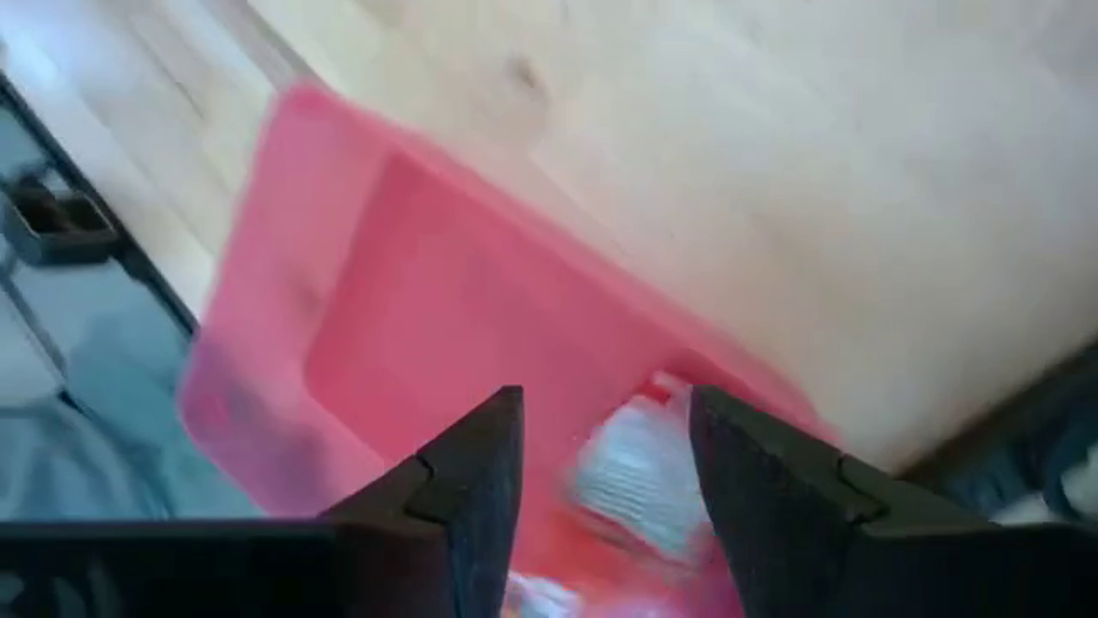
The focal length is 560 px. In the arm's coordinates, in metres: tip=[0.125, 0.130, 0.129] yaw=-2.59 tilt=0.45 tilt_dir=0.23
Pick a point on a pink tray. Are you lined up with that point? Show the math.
Pink tray: at (409, 297)
Where the gripper would land: (714, 292)
Error right in the image ≈ -0.158 m
Error up in the image ≈ -0.016 m
Image right, in the arm's axes = (cos(yaw), sin(yaw)) = (cos(-2.59), sin(-2.59)) = (-0.852, -0.524)
Image up, in the arm's axes = (-sin(yaw), cos(yaw)) = (0.524, -0.852)
Move = error right × image right + error up × image up = -0.158 × (-0.852, -0.524) + (-0.016) × (0.524, -0.852) = (0.126, 0.096) m
New position = tip + move = (0.125, 0.130) + (0.126, 0.096) = (0.251, 0.226) m
Distance to move = √(0.126² + 0.096²) = 0.158 m
Lined up (within 0.02 m)? 0.158 ≥ 0.02, so no
